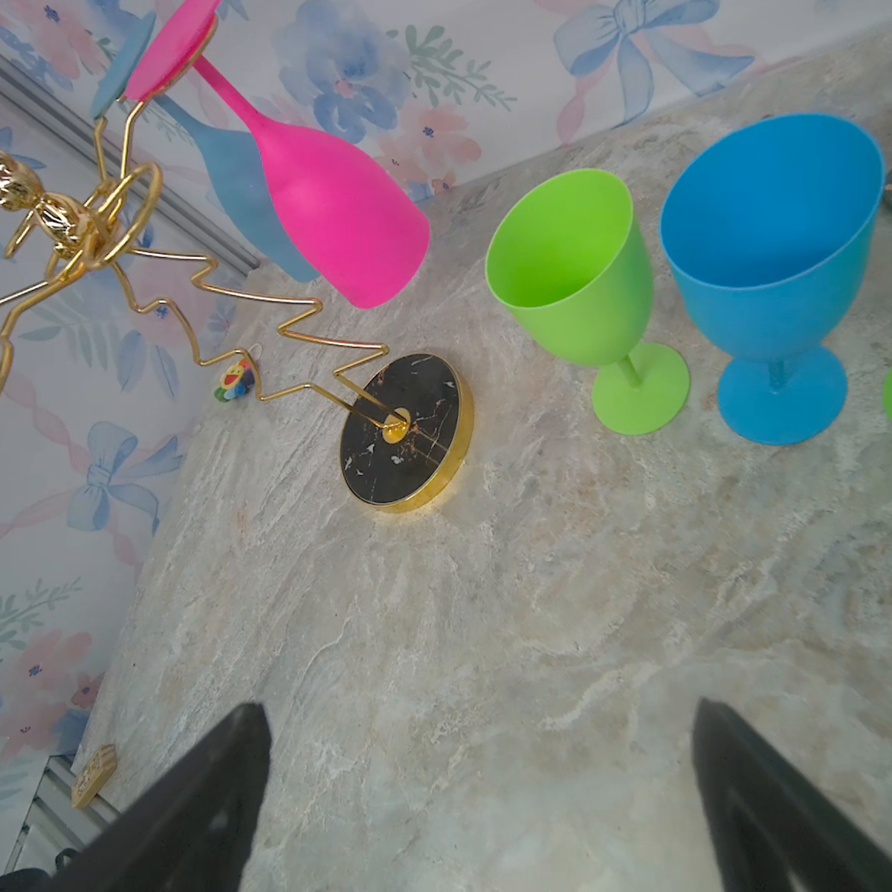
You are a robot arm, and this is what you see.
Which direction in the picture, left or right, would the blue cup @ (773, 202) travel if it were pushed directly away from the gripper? Right
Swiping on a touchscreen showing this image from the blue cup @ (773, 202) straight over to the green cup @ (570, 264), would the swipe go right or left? Left
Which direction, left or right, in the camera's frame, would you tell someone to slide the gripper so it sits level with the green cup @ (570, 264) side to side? Right
